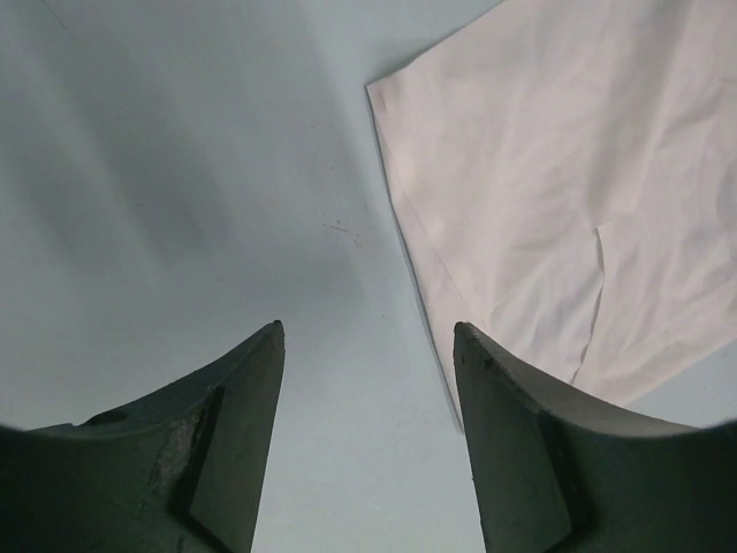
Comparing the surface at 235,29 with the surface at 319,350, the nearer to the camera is the surface at 235,29.
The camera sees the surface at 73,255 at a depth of 15 cm.
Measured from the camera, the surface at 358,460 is 21 cm away.
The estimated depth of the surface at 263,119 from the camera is 16 cm.
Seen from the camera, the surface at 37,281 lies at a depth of 15 cm.
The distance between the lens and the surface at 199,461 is 8 cm.
